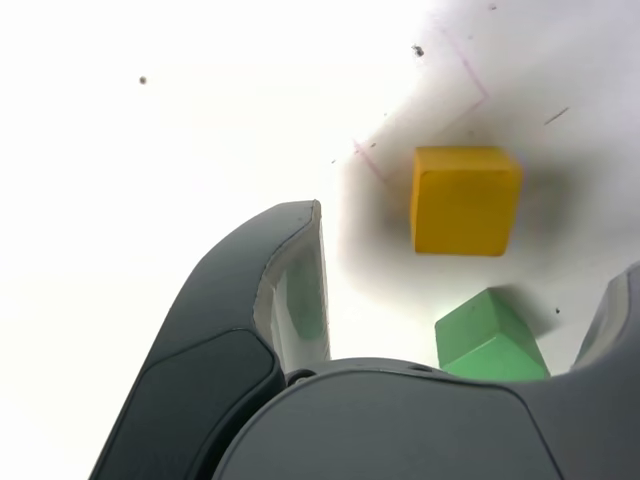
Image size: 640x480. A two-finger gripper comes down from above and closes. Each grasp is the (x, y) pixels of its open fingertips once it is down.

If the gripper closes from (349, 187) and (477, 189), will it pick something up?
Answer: No

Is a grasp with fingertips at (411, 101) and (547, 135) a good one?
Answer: No

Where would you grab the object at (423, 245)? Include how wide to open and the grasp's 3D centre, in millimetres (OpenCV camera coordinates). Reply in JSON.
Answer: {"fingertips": [[391, 189], [524, 190]], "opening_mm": 63, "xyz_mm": [68, -25, 191]}

